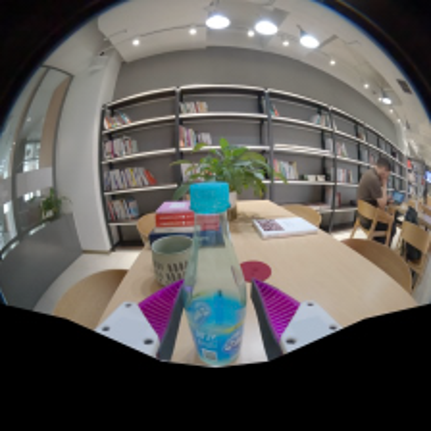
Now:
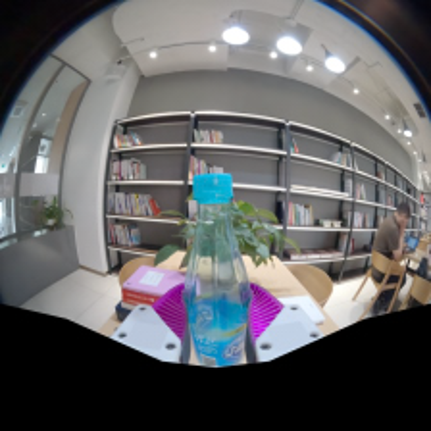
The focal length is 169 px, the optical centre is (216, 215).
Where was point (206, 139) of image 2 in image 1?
[192, 110]
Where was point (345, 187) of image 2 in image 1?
[326, 145]
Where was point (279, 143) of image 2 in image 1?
[260, 108]
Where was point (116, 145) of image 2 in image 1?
[106, 126]
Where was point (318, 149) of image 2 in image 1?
[297, 112]
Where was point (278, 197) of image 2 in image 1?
[262, 155]
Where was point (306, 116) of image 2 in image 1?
[284, 83]
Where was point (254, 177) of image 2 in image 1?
[240, 140]
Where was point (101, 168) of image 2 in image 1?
[94, 150]
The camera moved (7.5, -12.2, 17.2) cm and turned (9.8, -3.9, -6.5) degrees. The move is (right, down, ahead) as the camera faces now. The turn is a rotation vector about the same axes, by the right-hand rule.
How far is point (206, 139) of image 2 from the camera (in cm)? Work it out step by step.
In image 1: (192, 110)
Lens distortion: too large to triangulate
Estimated depth ~ 182.6 cm
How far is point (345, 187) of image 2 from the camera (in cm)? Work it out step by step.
In image 1: (326, 145)
Lens distortion: too large to triangulate
Estimated depth ~ 189.3 cm
